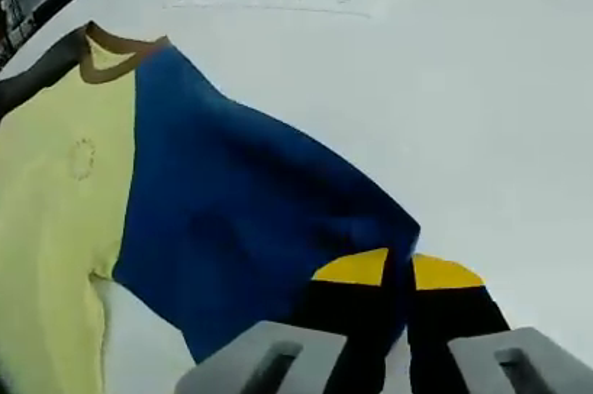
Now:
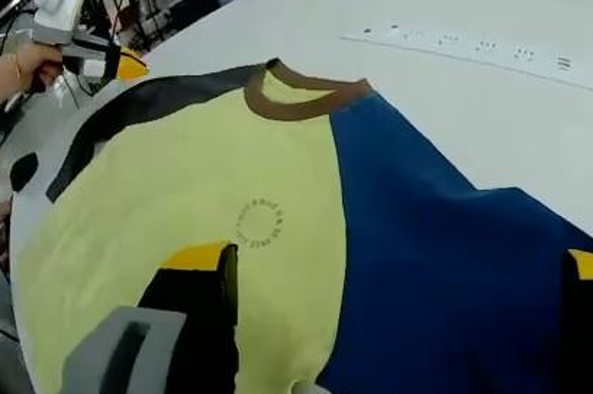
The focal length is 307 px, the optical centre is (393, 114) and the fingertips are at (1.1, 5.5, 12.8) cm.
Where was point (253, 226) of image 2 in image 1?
[77, 162]
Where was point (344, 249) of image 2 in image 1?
[132, 169]
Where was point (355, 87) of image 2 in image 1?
[157, 44]
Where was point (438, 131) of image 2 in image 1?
[220, 70]
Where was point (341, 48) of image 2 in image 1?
[159, 15]
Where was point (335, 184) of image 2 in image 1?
[131, 121]
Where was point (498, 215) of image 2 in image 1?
[243, 129]
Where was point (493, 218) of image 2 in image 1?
[239, 128]
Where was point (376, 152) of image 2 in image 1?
[162, 91]
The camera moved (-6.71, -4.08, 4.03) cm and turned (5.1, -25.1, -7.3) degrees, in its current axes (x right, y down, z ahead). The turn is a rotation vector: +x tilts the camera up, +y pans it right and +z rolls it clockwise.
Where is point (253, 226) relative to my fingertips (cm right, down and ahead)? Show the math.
In image 1: (77, 162)
Lens distortion: too large to triangulate
Depth by eye ≈ 16.4 cm
Right of the camera ≈ -8.6 cm
Down from the camera ≈ 6.9 cm
From the fingertips = (right, down, depth) - fingertips = (-8.6, 6.9, 16.4) - (1.1, 5.5, 12.8) = (-9.7, 1.4, 3.6) cm
Between the fingers? no
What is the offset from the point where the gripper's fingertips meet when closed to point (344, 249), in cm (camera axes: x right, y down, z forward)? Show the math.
In image 1: (132, 169)
Lens distortion: too large to triangulate
Depth by eye ≈ 15.0 cm
Right of the camera ≈ -2.6 cm
Down from the camera ≈ 7.2 cm
From the fingertips = (right, down, depth) - fingertips = (-2.6, 7.2, 15.0) - (1.1, 5.5, 12.8) = (-3.7, 1.7, 2.2) cm
Between the fingers? no
